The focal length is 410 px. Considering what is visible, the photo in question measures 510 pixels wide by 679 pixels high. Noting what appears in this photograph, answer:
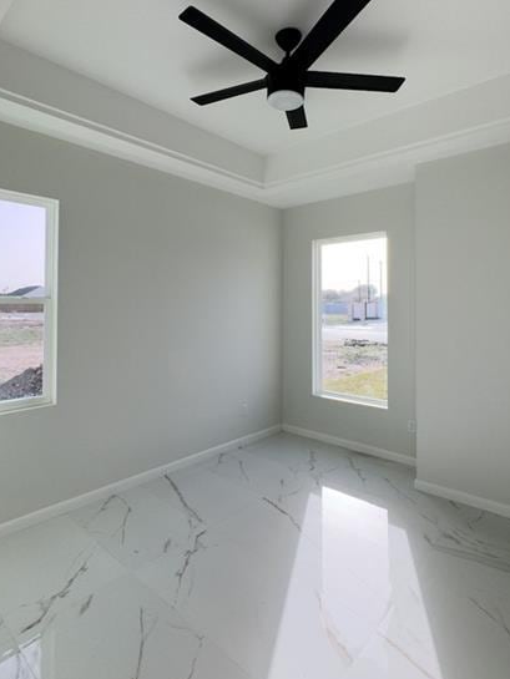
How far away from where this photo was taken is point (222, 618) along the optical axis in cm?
203

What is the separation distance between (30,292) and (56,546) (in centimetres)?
159

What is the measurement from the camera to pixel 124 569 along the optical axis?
7.69ft

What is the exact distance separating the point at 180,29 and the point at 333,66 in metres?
0.92

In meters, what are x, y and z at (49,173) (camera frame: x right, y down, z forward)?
(-1.40, -1.14, 2.66)

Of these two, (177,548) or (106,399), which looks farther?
(106,399)

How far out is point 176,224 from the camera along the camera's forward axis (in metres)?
3.46

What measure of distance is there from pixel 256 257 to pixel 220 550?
8.93 ft

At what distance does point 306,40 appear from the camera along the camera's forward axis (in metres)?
1.69

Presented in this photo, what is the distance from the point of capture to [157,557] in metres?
2.45

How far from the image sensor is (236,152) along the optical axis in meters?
3.50

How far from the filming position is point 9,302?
8.61 feet

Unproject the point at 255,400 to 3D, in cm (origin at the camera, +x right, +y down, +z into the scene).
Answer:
(-1, 61, 437)

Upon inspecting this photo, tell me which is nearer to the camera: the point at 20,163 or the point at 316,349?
the point at 20,163

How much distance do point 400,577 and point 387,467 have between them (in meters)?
1.47

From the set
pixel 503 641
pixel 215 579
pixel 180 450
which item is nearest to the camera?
pixel 503 641

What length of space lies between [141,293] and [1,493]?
1.61 meters

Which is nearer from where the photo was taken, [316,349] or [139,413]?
[139,413]

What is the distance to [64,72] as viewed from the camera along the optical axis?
7.68 feet

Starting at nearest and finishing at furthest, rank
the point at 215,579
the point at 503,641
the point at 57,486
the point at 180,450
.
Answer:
the point at 503,641 → the point at 215,579 → the point at 57,486 → the point at 180,450

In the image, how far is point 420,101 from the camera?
2.75m

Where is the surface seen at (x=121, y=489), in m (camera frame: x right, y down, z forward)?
(-1.02, 1.12, 3.23)

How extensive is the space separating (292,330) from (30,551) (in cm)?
302
